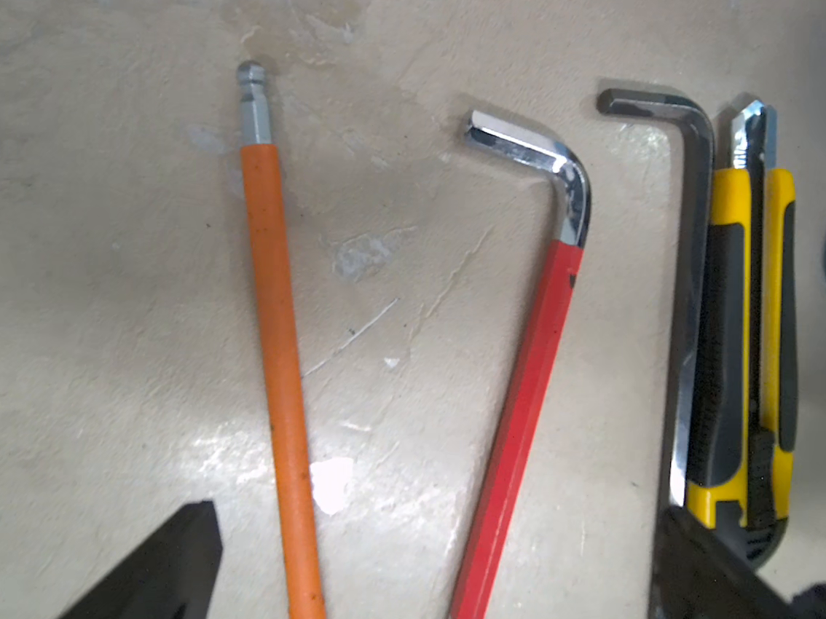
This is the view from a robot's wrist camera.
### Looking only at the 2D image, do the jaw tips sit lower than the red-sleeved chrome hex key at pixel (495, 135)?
Yes.

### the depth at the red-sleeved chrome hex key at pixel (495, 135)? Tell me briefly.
I'd estimate 155 millimeters.

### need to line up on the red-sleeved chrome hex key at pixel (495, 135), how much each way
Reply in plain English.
21 millimeters right and 50 millimeters up in the gripper's own frame.

